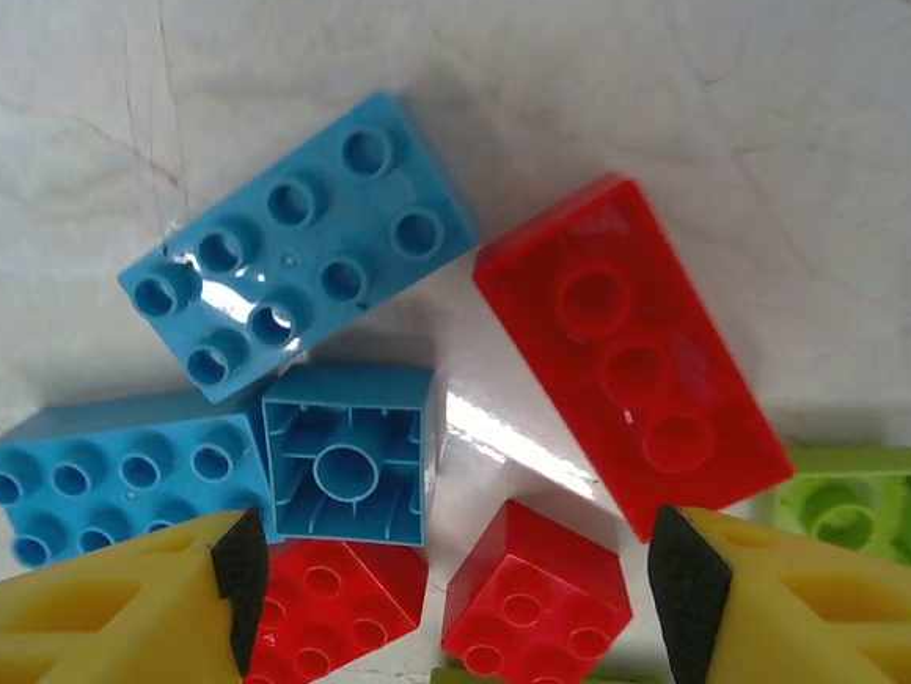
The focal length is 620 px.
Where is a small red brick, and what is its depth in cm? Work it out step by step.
Position in the image: (536, 604)
Edges: (458, 568), (609, 645)
Apparent size = sqrt((609 - 458)**2 + (645 - 568)**2) = 169 px
Physical size ~ 3.8 cm
Depth = focal length * physical size / apparent size = 620 * 3.8 / 169 = 13.9 cm
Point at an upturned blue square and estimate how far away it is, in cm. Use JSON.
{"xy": [346, 456], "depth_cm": 12.9}
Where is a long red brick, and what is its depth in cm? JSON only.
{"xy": [630, 345], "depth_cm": 10.9}
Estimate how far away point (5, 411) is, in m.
0.152
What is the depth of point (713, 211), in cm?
12.3
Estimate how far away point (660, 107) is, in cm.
11.8
